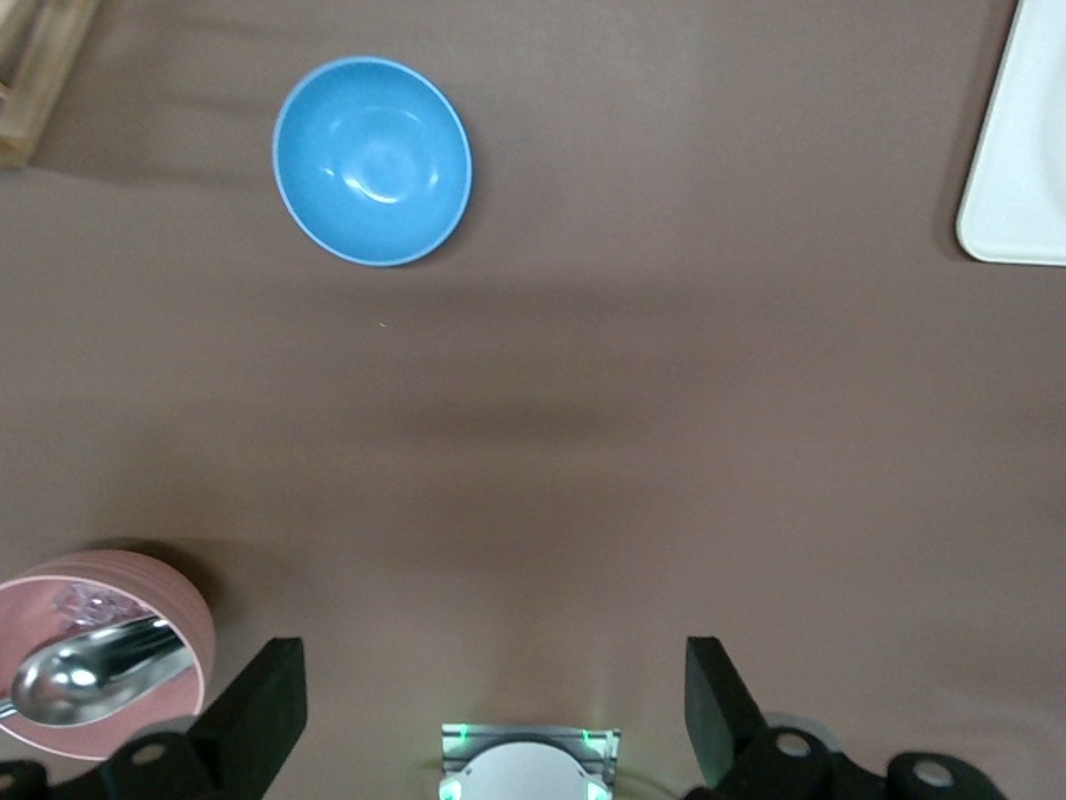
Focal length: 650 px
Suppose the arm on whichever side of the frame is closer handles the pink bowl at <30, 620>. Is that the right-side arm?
No.
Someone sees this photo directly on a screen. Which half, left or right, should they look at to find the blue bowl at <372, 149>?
Left.
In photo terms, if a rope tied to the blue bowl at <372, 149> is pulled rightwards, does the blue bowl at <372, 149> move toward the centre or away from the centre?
Toward the centre.
